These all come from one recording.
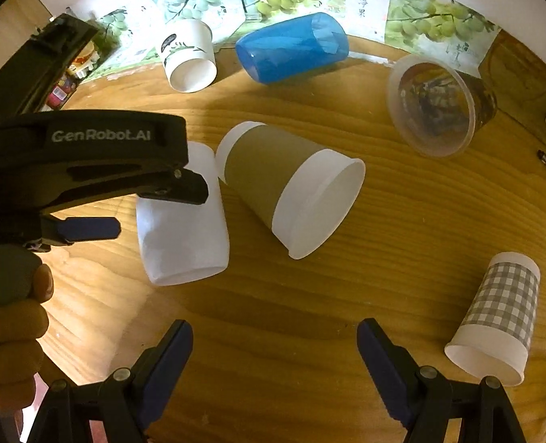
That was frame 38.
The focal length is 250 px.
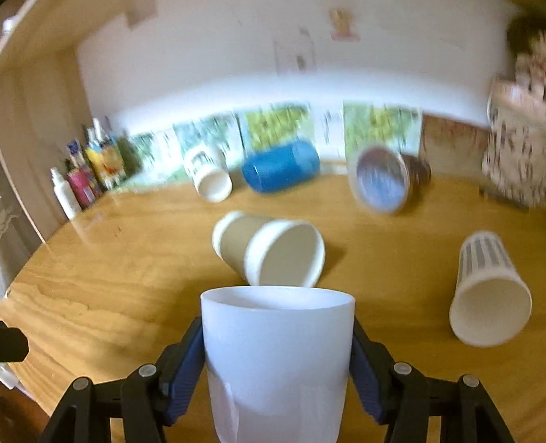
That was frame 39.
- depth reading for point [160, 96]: 18.6 inches
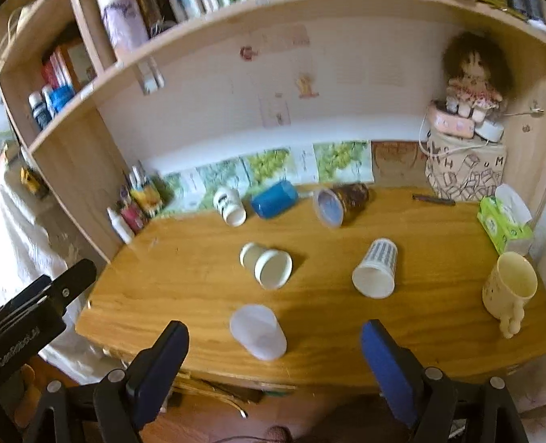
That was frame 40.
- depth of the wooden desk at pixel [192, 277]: 20.7 inches
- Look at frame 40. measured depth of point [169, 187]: 32.4 inches
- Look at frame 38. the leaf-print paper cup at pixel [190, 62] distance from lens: 8.3 inches
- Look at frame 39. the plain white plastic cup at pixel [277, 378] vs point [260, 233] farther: Point [260, 233]
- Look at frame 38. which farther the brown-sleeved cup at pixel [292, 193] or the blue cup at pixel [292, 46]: The blue cup
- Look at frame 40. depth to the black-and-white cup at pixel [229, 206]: 23.8 inches
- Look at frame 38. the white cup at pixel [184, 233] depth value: 5.7 inches
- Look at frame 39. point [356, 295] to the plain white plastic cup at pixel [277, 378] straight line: 6.0 inches
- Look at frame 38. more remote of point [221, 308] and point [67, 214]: Point [67, 214]
